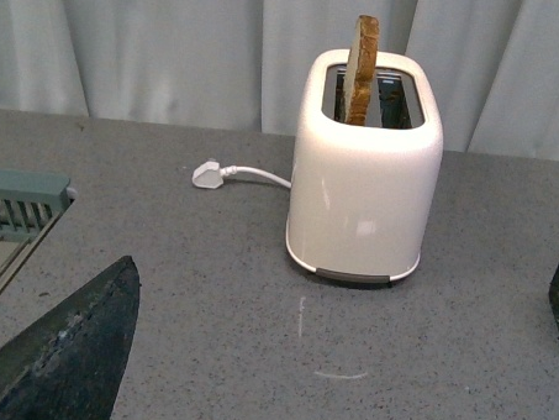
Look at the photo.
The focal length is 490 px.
depth check: the spot at pixel (182, 0) vs the spot at pixel (304, 320), which is farther
Options: the spot at pixel (304, 320) | the spot at pixel (182, 0)
the spot at pixel (182, 0)

depth check: the spot at pixel (407, 200) vs the spot at pixel (501, 198), which is farther
Options: the spot at pixel (501, 198) | the spot at pixel (407, 200)
the spot at pixel (501, 198)

depth check: the spot at pixel (220, 19) vs the spot at pixel (533, 332), which is farther
Options: the spot at pixel (220, 19) | the spot at pixel (533, 332)
the spot at pixel (220, 19)

Report the depth value at the spot at pixel (338, 189).
Options: 7.6 in | 16.6 in
16.6 in

Find the real distance, not the image one, between the spot at pixel (407, 200) and the spot at pixel (338, 189).
Options: 0.7 in | 2.4 in | 1.6 in | 1.1 in
2.4 in

